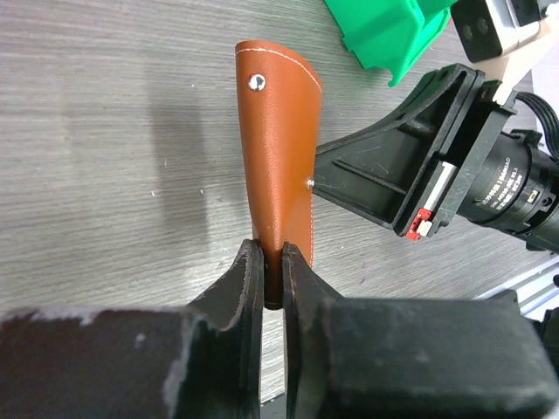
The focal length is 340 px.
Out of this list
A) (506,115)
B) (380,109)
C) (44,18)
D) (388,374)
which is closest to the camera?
(388,374)

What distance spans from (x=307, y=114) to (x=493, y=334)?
132mm

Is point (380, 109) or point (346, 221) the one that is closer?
point (346, 221)

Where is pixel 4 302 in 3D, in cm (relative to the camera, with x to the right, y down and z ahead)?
(-15.3, 5.0, 18.8)

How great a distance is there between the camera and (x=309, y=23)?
12.33 inches

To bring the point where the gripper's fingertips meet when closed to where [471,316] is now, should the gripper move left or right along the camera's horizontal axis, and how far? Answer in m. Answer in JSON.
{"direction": "right", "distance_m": 0.022}

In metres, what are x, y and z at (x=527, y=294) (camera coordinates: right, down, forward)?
(0.382, 0.128, 0.523)

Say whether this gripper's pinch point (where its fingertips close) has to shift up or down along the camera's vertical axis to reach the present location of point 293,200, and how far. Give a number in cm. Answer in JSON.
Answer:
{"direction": "up", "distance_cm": 2.3}

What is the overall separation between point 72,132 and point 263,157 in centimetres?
14.6

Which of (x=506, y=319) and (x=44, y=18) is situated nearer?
(x=506, y=319)

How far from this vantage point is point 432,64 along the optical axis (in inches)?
16.27

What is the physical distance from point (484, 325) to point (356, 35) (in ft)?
1.110

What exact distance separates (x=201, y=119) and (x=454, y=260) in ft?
1.134

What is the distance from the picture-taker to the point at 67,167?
20.6 cm

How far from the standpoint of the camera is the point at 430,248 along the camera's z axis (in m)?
0.395

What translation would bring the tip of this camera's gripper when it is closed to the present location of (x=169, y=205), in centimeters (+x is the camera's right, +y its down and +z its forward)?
(-7.4, -2.2, 8.9)

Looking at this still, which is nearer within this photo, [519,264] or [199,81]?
[199,81]

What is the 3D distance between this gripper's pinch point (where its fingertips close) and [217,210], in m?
0.118

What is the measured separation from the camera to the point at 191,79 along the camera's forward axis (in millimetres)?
251

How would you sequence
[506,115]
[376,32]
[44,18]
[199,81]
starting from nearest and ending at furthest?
[506,115] < [44,18] < [199,81] < [376,32]

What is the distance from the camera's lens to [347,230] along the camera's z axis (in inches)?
12.88

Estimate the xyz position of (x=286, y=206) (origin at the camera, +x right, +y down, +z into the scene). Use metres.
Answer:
(0.002, -0.002, 0.138)

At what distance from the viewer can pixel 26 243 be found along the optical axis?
0.194 m

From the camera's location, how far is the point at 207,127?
0.256m

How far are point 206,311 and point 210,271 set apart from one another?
0.588 ft

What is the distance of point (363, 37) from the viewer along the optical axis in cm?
31.4

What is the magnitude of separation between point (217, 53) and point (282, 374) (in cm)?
26.1
